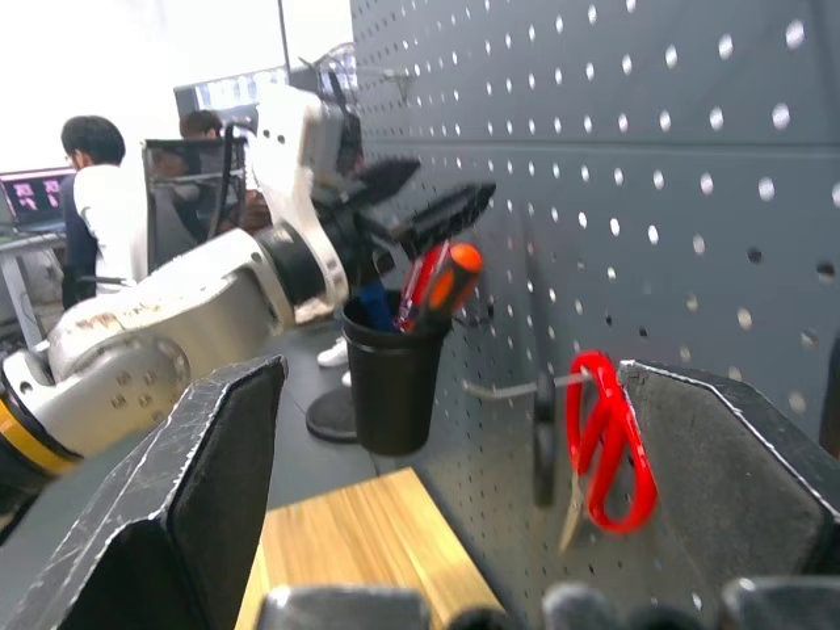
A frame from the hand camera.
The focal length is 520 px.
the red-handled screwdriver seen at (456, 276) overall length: 6.8 centimetres.
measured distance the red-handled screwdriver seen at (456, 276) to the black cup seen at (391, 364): 8.2 centimetres.
